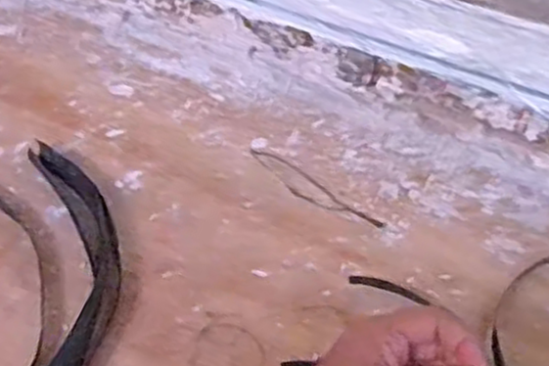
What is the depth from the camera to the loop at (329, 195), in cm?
59.2
